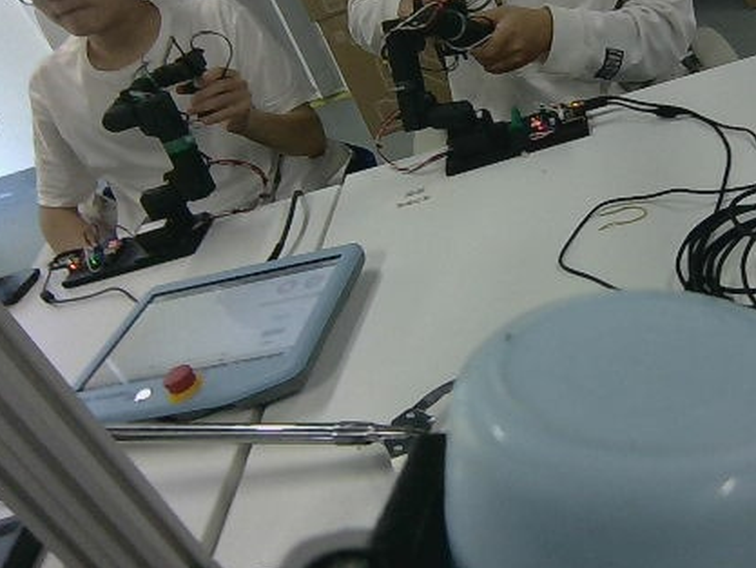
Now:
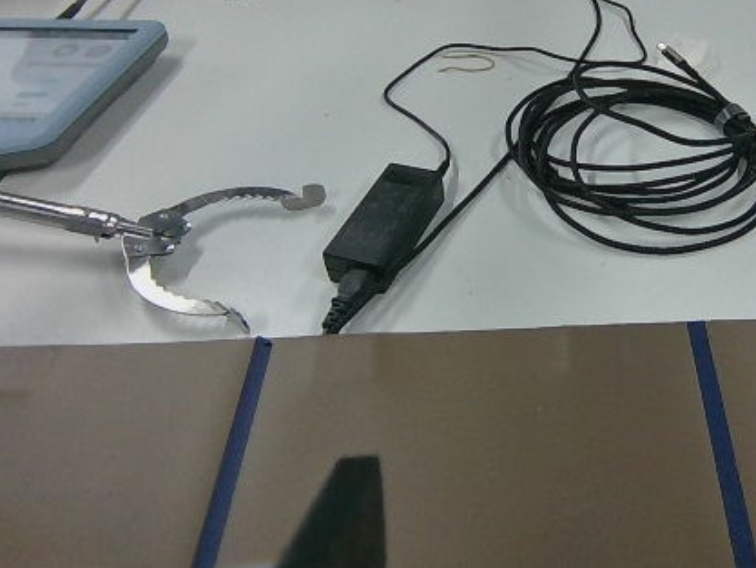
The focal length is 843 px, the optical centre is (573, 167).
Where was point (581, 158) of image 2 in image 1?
[752, 283]
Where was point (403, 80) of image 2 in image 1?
[571, 245]
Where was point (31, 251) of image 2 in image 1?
[310, 469]
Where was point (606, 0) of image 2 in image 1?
[728, 127]
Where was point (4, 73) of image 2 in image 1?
[245, 317]
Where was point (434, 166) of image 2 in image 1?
hidden
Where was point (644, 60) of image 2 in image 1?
out of view
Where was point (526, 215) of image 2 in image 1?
hidden
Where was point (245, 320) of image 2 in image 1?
hidden
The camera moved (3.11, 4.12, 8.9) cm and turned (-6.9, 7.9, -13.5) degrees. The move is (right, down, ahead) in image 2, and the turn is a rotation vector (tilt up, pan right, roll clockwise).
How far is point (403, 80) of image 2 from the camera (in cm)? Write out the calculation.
In image 1: (571, 245)
Lens distortion: small
Without the rotation = (571, 245) rotated by (6.9, -7.9, 13.5) degrees = (449, 128)
Disparity in y = 128 - 80 = 48 px
Pixels from centre = 128 - 167 = -39 px
Depth = (focal length * move down - pixels from centre * move ahead) / disparity = (843 * 4.12 - (-39) * 8.9) / 48 = (3473.16 - (-347.1)) / 48 = 3820.26 / 48 = 79.6 cm
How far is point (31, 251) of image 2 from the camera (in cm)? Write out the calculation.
In image 1: (310, 469)
Lens distortion: small
Without the rotation = (310, 469) rotated by (6.9, -7.9, 13.5) degrees = (133, 289)
Disparity in x = 133 - 31 = 102 px
Pixels from centre = 133 - 573 = -440 px
Depth = (focal length * move right - pixels from centre * move ahead) / disparity = (843 * 3.11 - (-440) * 8.9) / 102 = (2621.73 - (-3916)) / 102 = 6537.73 / 102 = 64.1 cm
